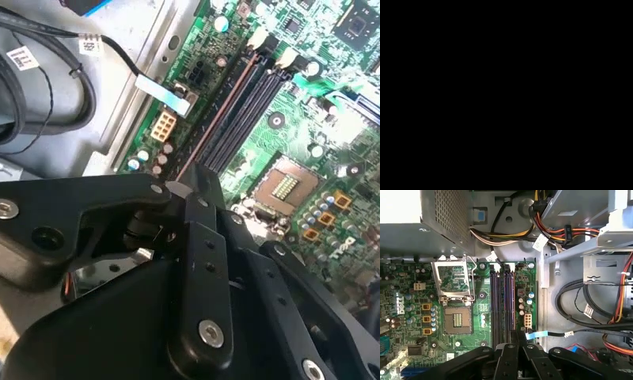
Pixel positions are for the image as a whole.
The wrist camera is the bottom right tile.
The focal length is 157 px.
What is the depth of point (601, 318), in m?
0.239
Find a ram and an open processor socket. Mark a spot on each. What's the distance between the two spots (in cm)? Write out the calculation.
Ram: at (507, 301), depth ≈ 22.8 cm
Open processor socket: at (457, 318), depth ≈ 23.3 cm
Offset in the image plane ≈ 7.9 cm
Depth offset = 23.3 - 22.8 = 0.5 cm
Total distance = √(offset in the image plane² + depth offset²) = √(7.9² + 0.5²) = 7.9 cm
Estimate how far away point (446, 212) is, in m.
0.126
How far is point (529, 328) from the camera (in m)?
0.225
